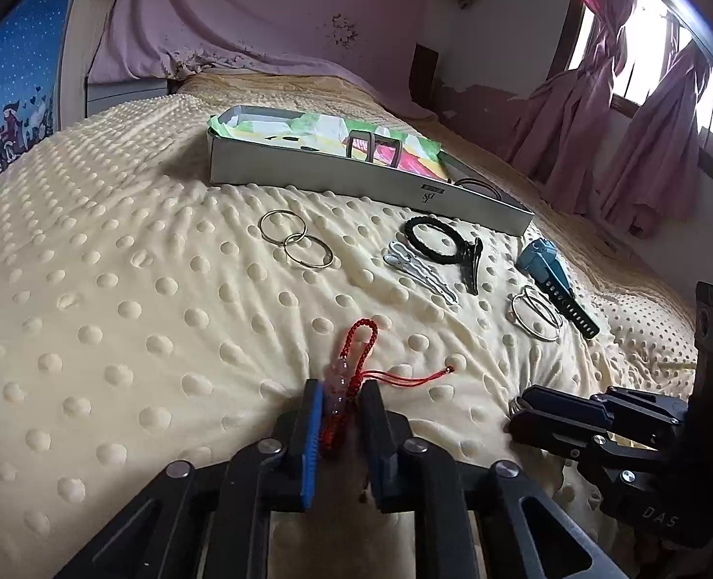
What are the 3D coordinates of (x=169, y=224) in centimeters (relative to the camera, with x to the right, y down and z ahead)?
(-10.3, -3.8, 14.1)

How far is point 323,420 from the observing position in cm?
9.8

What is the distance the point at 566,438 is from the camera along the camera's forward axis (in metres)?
0.10

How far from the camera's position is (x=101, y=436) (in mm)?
62

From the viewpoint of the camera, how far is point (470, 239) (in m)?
0.24

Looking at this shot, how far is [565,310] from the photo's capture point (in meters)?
0.22

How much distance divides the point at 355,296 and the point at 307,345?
0.04m

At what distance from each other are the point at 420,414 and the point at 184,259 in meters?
0.13

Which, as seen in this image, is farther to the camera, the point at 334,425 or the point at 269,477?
the point at 334,425

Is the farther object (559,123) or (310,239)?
(559,123)

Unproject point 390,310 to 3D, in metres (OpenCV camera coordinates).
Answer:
(0.017, 0.011, 0.153)

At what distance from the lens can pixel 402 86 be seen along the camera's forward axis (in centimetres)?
147.3

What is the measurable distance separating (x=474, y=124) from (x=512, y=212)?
1.40 m

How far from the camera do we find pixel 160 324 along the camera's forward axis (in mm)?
101

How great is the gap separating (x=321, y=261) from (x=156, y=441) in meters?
0.12

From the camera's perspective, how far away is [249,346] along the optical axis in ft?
0.37

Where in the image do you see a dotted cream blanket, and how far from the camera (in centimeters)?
(103, 315), 8.9 centimeters

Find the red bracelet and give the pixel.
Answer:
[346, 388]

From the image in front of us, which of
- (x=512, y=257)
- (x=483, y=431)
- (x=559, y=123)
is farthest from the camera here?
(x=559, y=123)
